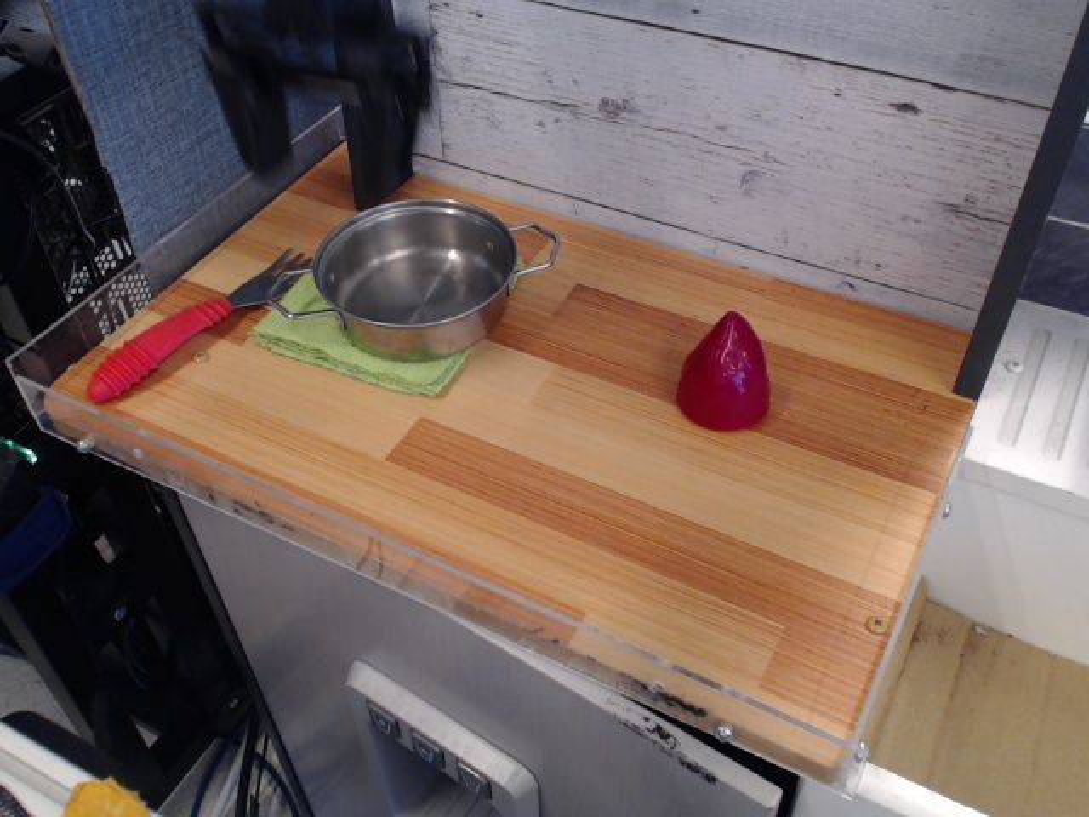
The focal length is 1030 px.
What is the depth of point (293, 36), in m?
0.393
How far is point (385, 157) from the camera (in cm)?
41.3
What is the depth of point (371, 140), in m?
0.409
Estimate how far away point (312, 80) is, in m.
0.412
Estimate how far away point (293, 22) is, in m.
0.392
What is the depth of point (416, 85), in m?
0.401
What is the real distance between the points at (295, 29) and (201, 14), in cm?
4.5
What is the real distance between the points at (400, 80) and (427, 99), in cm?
1.2
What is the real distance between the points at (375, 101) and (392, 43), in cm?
2.3
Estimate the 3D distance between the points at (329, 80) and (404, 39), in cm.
3.9
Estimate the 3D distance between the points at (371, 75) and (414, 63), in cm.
2.3
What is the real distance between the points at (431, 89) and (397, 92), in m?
0.014
